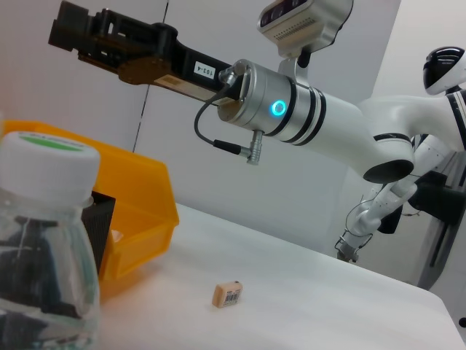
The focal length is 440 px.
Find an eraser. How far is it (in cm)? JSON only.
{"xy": [227, 293], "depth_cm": 46.3}
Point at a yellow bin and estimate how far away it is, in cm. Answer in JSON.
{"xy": [135, 179], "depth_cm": 50.9}
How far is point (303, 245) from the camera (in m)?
0.807
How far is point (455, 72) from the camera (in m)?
1.907
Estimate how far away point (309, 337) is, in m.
0.457
